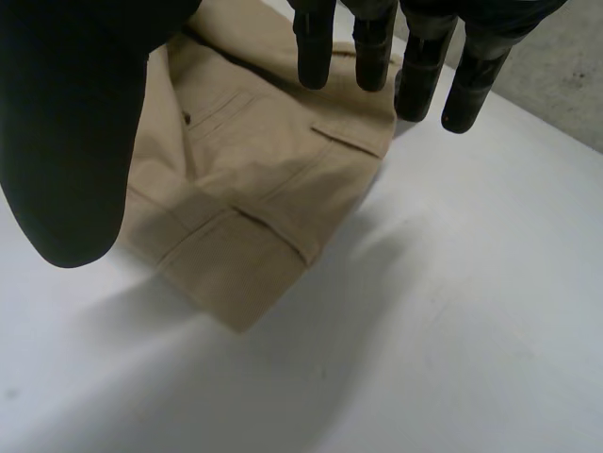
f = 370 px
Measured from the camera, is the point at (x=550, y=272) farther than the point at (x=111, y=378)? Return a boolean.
true
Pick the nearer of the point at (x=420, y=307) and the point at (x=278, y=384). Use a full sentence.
Comparing the point at (x=420, y=307) with the point at (x=278, y=384), the nearer to the camera is the point at (x=278, y=384).
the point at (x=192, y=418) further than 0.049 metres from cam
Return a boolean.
true
